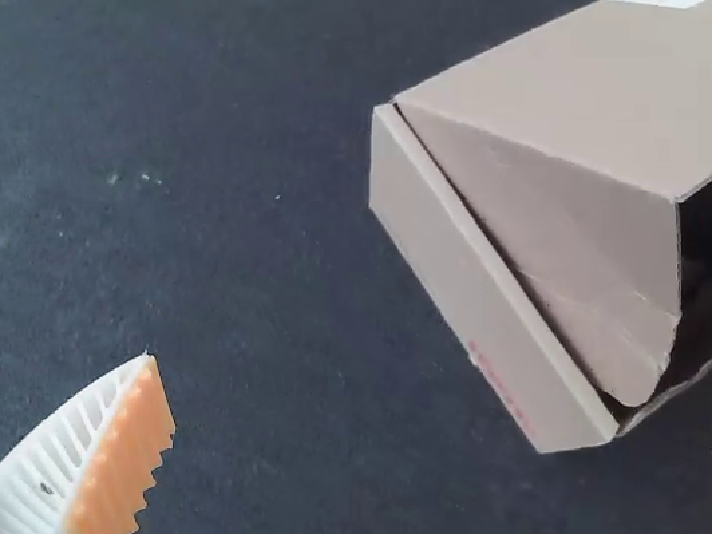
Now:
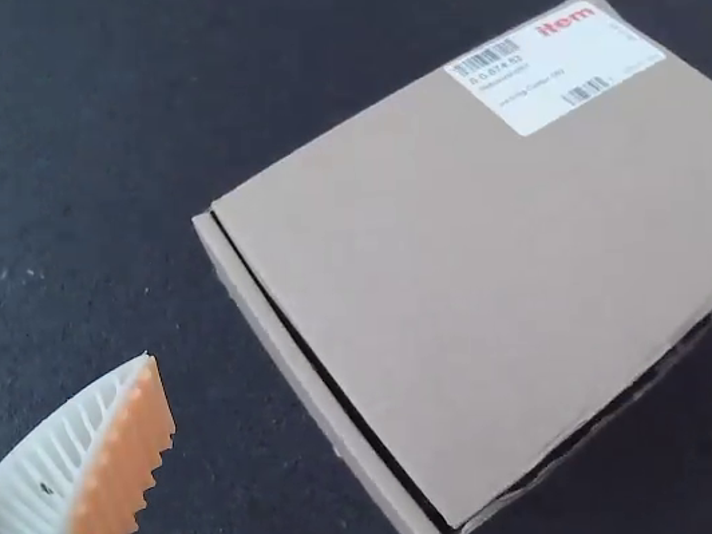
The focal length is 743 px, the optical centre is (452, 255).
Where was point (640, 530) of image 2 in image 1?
out of view
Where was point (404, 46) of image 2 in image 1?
out of view
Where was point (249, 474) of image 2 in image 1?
[381, 386]
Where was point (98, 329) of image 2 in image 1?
[223, 236]
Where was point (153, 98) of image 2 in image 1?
[283, 14]
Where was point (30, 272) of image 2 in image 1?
[145, 177]
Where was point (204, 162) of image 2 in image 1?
[339, 78]
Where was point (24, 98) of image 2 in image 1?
[139, 7]
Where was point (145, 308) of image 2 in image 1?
[276, 216]
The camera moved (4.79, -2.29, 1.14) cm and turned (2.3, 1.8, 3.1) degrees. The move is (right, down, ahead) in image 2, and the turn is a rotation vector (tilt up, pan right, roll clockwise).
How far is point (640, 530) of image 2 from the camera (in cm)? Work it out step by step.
Same point in image 1: out of view, so can't triangulate
Depth: about 29.4 cm
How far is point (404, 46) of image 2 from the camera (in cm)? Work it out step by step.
Same point in image 1: out of view, so can't triangulate
Depth: about 36.3 cm
